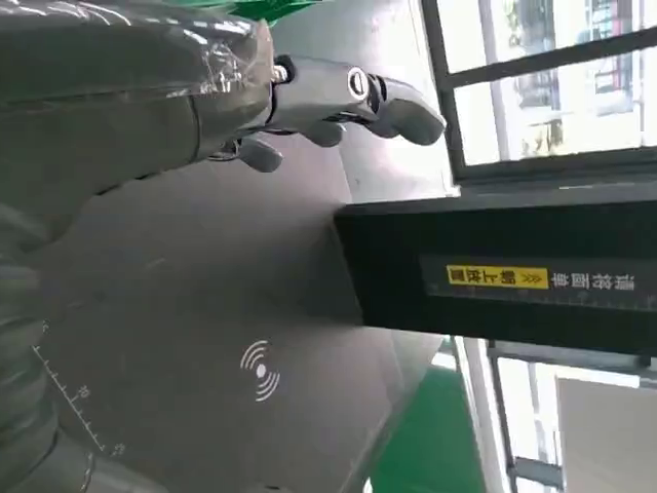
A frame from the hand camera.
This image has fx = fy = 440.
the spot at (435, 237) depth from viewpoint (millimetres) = 412
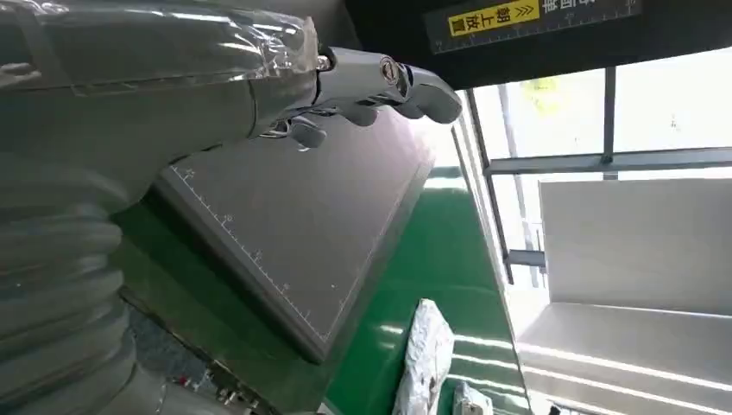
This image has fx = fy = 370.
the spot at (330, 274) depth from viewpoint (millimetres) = 413
